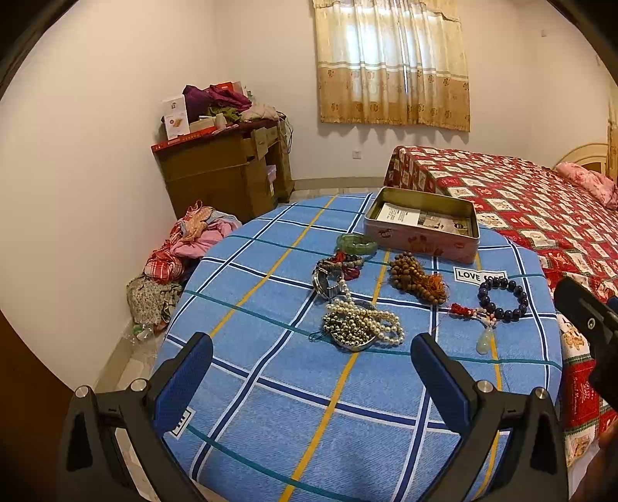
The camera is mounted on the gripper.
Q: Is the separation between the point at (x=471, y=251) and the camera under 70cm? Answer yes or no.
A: yes
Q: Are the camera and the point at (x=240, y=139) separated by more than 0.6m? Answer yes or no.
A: yes
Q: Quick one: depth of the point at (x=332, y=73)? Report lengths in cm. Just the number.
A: 159.3
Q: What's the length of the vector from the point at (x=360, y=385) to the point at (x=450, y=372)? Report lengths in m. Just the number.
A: 0.146
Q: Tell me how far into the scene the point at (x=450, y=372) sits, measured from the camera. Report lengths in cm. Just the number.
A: 7.0
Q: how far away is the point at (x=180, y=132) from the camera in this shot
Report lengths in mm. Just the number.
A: 1059
